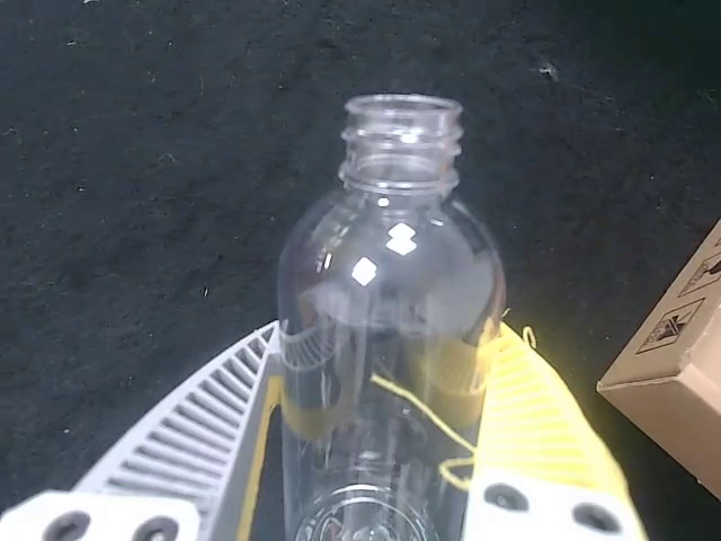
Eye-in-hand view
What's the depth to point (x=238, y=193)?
approx. 23.4 cm
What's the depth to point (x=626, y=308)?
approx. 21.8 cm
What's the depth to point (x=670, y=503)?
approx. 19.0 cm
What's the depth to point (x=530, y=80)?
approx. 26.0 cm
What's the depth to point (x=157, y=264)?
approx. 22.0 cm
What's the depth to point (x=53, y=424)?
approx. 19.6 cm
